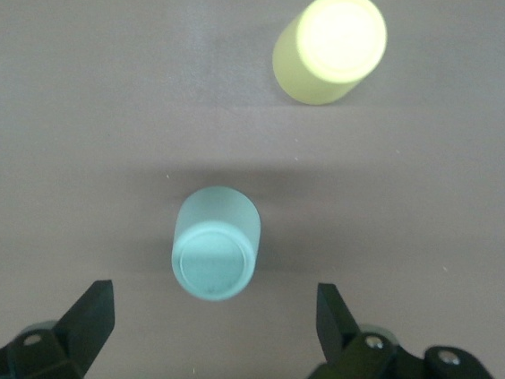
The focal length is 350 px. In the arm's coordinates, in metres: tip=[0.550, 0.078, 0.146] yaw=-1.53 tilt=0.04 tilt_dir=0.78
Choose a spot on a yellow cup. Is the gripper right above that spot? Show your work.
Yellow cup: at (331, 47)
Where the gripper would land: (226, 249)
Offset right in the image ≈ 0.068 m
Offset up in the image ≈ 0.127 m
Image right, in the arm's axes = (cos(yaw), sin(yaw)) = (cos(-1.53), sin(-1.53)) = (0.041, -0.999)
Image up, in the arm's axes = (-sin(yaw), cos(yaw)) = (0.999, 0.041)
Move = offset right * image right + offset up * image up = 0.068 * (0.041, -0.999) + 0.127 * (0.999, 0.041) = (0.130, -0.063) m
Target = tip + move = (0.550, 0.078) + (0.130, -0.063) = (0.680, 0.015) m
Length of the move = sqrt(0.130^2 + (-0.063)^2) = 0.144 m
Lined up (within 0.02 m)? 0.144 >= 0.02, so no
